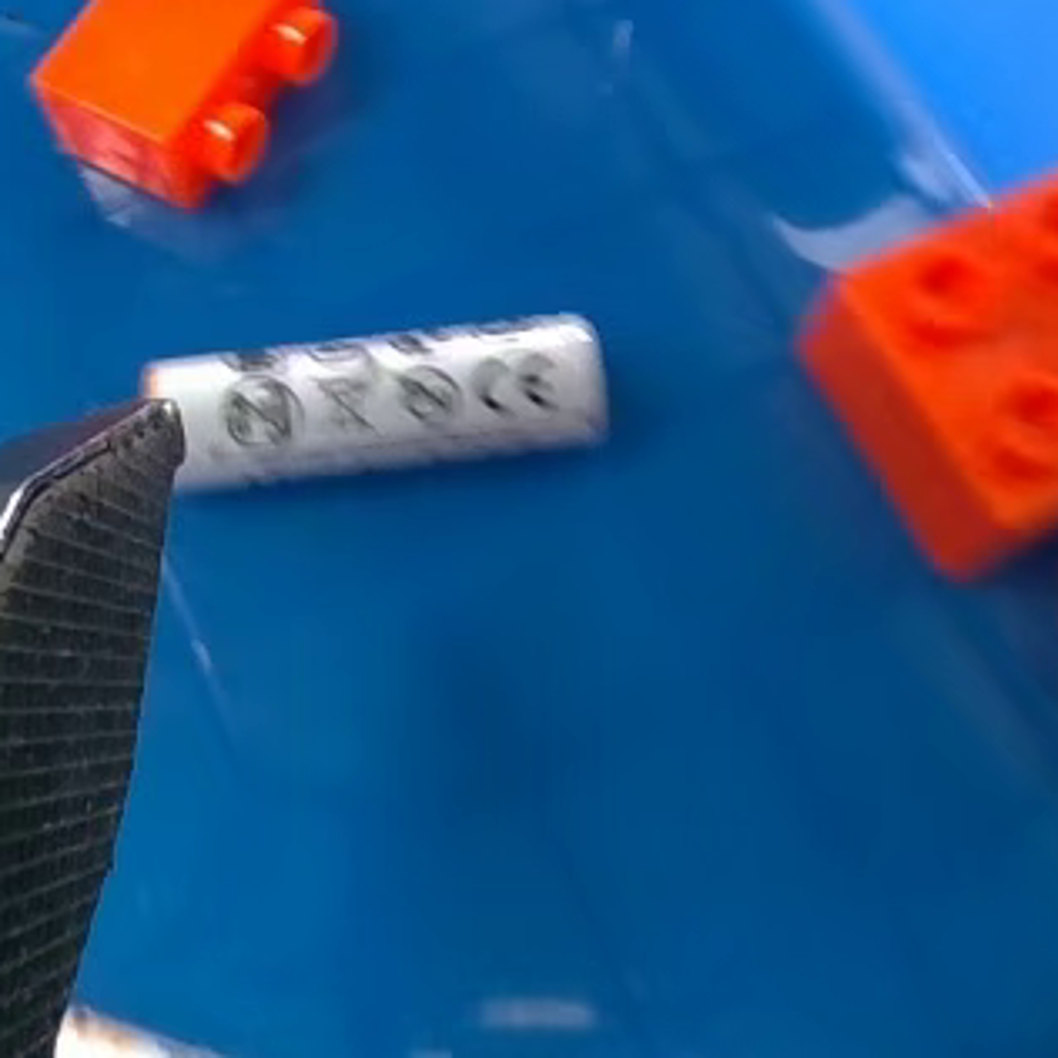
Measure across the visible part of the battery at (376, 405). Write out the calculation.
Real size ≈ 1.4 cm
Edges: (369, 339), (384, 466)
Apparent size = √((384 − 369)² + (466 − 339)²) = 128 px
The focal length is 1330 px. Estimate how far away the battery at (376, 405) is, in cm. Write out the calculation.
Depth = focal length × real size / apparent size = 1330 × 1.4 / 128 = 14.5 cm
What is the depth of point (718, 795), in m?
0.137
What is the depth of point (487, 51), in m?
0.176
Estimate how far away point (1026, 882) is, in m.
0.133
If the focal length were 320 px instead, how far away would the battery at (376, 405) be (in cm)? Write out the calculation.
Depth = focal length × real size / apparent size = 320 × 1.4 / 128 = 3.5 cm
